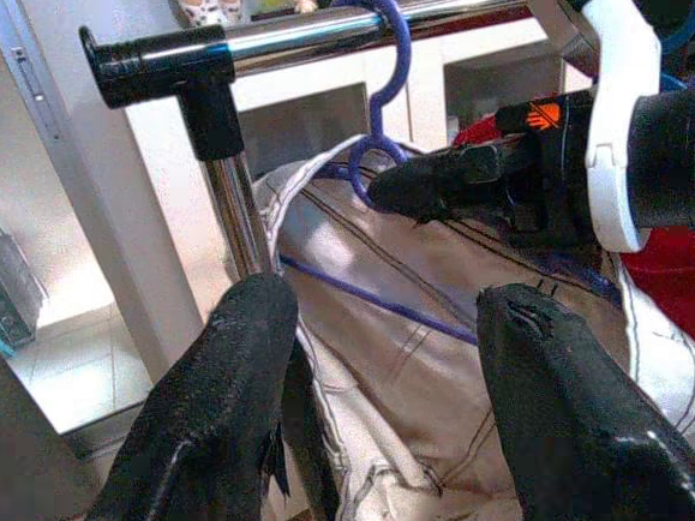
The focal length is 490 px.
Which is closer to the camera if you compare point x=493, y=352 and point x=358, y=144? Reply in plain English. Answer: Measured from the camera, the closer of point x=493, y=352 and point x=358, y=144 is point x=493, y=352.
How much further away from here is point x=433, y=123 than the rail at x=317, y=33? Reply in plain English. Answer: Point x=433, y=123 is more remote from the camera than the rail at x=317, y=33 by 0.535 m.
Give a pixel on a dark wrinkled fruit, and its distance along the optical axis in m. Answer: This photo doesn't show any dark wrinkled fruit.
